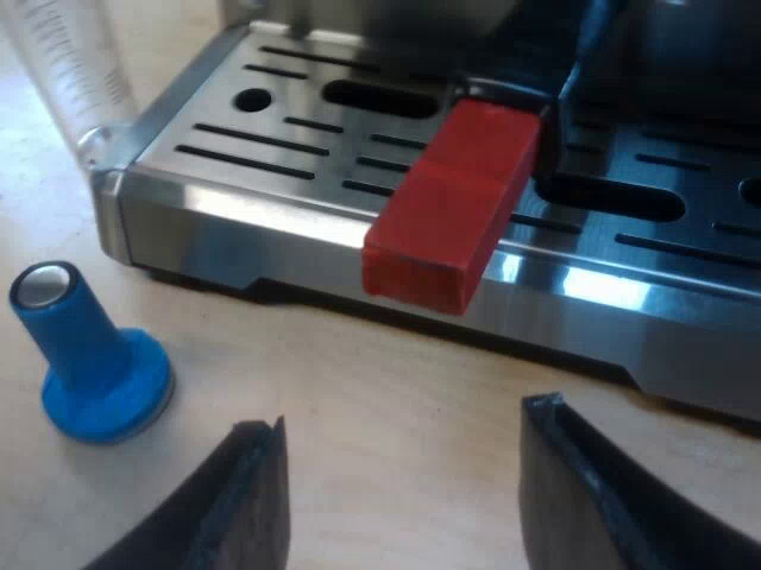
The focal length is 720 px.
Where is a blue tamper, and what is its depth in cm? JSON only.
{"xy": [89, 356], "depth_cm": 27.1}
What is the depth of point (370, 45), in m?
0.36
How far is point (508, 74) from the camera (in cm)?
16.7
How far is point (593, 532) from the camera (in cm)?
9.2
